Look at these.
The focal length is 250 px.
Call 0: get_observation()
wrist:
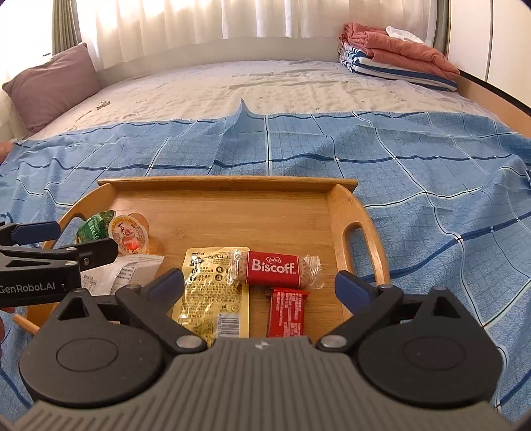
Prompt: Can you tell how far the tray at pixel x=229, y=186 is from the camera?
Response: 31.0 cm

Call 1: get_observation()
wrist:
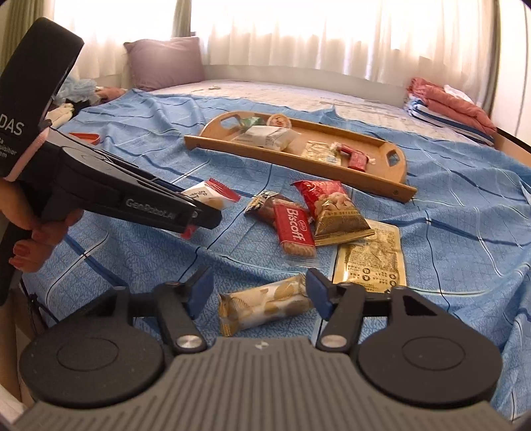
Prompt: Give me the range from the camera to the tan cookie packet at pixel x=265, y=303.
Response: 15.4 cm

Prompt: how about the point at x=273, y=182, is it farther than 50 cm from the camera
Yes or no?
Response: no

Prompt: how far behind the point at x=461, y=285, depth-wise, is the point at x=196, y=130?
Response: 30.1 cm

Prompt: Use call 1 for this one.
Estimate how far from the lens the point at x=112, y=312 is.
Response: 7.0 cm

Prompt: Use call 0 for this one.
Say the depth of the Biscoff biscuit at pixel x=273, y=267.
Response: 21.2 cm

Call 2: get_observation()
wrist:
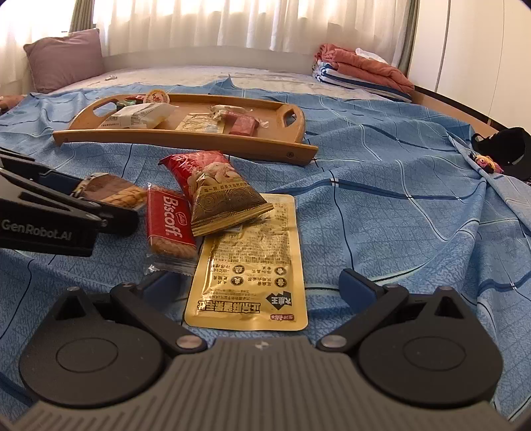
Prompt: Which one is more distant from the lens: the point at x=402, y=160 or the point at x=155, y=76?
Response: the point at x=155, y=76

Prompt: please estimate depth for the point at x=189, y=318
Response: 11.4 cm

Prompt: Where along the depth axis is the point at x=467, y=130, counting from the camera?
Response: 55.9 cm

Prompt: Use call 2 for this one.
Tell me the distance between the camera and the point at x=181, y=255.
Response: 14.6 cm

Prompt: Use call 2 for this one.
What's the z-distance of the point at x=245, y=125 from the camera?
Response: 31.3 cm

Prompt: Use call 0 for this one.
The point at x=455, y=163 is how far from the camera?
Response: 35.7 cm

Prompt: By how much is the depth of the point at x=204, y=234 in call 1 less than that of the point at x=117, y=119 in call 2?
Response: 4.6 cm

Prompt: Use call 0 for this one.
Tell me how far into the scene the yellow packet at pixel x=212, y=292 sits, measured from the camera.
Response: 20.2 cm

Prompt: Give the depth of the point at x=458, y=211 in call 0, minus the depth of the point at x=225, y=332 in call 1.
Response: 11.6 cm

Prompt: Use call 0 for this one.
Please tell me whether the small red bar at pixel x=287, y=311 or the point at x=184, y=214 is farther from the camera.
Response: the point at x=184, y=214

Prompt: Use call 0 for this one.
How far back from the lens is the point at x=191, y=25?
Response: 105.4 cm

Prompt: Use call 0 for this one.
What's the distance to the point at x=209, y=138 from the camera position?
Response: 41.9 cm

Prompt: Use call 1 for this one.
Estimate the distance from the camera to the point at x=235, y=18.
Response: 141.5 cm

